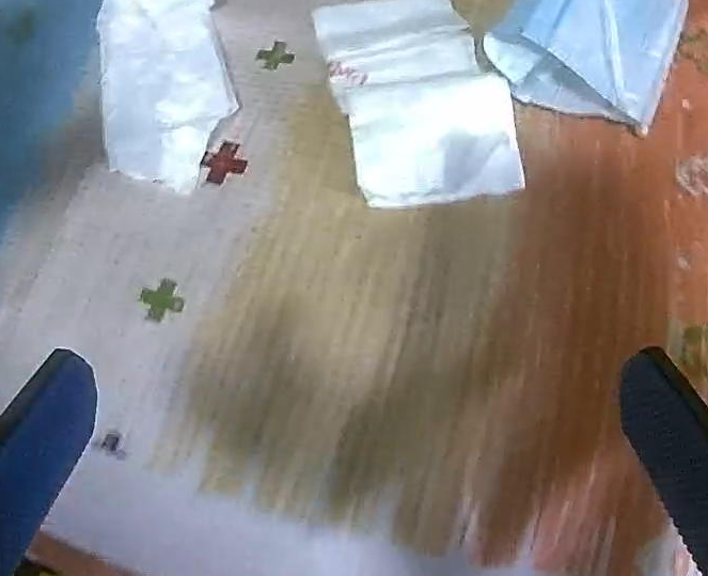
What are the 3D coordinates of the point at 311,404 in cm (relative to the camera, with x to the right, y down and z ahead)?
(-1.4, 3.8, 21.0)

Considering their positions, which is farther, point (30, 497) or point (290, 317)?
point (290, 317)

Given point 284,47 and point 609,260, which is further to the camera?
point 284,47

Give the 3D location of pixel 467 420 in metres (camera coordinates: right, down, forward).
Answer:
(0.035, 0.042, 0.203)

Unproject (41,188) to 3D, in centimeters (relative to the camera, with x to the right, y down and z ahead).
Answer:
(-13.2, -3.8, 25.4)

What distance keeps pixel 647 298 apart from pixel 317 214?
0.121 metres

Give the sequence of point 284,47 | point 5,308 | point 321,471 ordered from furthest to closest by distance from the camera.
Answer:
point 284,47
point 5,308
point 321,471

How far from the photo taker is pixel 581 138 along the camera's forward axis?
0.239 metres

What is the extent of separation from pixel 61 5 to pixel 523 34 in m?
0.242

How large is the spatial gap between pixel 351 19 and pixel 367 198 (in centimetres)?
9.1

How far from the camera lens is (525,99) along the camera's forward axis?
0.241 metres

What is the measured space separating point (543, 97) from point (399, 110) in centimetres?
5.7

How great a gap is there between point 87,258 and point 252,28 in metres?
0.128

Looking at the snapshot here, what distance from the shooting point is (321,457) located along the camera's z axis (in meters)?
0.204

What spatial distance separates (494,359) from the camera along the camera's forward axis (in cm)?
21.0

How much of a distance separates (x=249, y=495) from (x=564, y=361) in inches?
4.30

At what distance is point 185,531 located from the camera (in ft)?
0.663

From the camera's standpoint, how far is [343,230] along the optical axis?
0.233m

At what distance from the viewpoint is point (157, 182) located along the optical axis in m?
0.246

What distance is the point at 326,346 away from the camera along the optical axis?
217mm

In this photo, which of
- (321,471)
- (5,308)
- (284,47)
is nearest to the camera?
(321,471)

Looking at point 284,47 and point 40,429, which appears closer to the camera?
point 40,429

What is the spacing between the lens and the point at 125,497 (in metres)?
0.207
